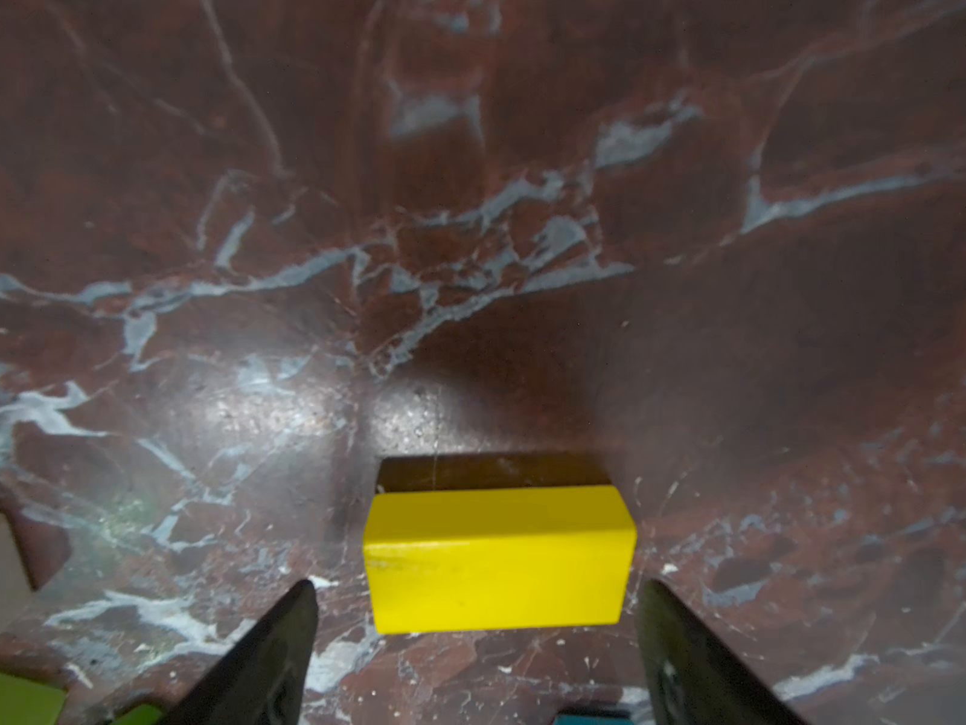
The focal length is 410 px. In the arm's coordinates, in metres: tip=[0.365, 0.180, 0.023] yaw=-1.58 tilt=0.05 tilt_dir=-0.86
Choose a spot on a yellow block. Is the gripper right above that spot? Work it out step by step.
Yellow block: at (498, 559)
Going straight down, the gripper lands at: (478, 593)
Error right in the picture ≈ 0.005 m
Error up in the picture ≈ 0.011 m
Picture right, in the arm's axes = (cos(yaw), sin(yaw)) = (cos(-1.58), sin(-1.58)) = (-0.009, -1.000)
Picture up, in the arm's axes = (-sin(yaw), cos(yaw)) = (1.000, -0.009)
Move = error right * picture right + error up * picture up = 0.005 * (-0.009, -1.000) + 0.011 * (1.000, -0.009) = (0.011, -0.005) m
Target = tip + move = (0.365, 0.180) + (0.011, -0.005) = (0.376, 0.175) m
Distance to move = sqrt(0.011^2 + (-0.005)^2) = 0.012 m
Lined up (within 0.02 m)? 0.012 < 0.02, so yes
